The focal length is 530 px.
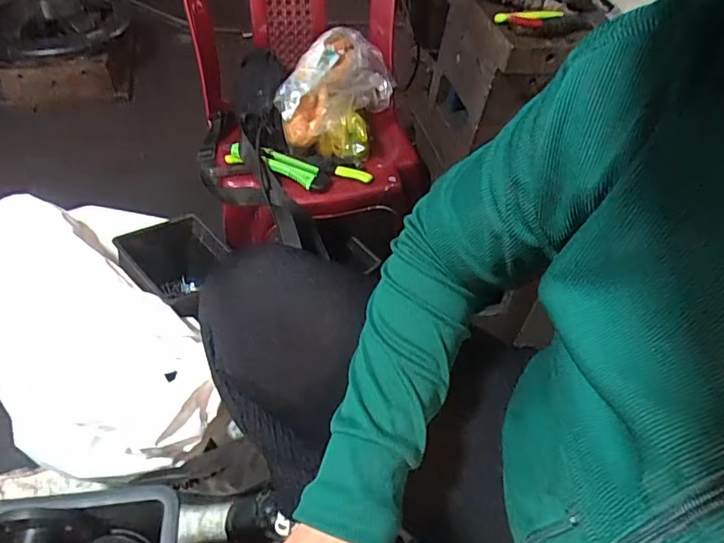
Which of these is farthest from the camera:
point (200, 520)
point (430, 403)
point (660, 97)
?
point (200, 520)

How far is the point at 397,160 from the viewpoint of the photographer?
808 mm

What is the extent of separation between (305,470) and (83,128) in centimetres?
129.0

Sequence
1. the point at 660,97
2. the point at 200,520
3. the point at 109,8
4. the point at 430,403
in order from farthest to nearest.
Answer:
the point at 109,8 → the point at 200,520 → the point at 430,403 → the point at 660,97

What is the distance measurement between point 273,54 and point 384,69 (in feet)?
0.587

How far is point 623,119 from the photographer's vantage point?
0.765 ft

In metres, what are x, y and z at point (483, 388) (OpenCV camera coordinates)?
(0.112, 0.108, 0.484)

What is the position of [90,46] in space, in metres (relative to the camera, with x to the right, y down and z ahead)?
(-0.699, -0.579, 1.353)

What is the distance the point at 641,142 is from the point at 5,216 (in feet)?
2.278

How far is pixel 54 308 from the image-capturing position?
63.3cm

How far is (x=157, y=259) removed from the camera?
727 millimetres

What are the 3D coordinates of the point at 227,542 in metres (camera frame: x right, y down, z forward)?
(-0.181, 0.366, 0.709)

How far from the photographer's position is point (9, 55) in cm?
129.0

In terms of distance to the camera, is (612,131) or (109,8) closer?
(612,131)

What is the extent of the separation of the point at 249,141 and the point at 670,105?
608 millimetres

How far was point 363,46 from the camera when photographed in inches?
32.77

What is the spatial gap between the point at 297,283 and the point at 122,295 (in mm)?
226

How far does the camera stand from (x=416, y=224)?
0.410 m

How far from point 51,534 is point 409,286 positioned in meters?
0.427

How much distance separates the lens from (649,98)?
8.77 inches

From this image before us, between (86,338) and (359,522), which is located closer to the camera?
(359,522)

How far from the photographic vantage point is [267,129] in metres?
0.746

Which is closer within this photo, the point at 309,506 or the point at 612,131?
the point at 612,131
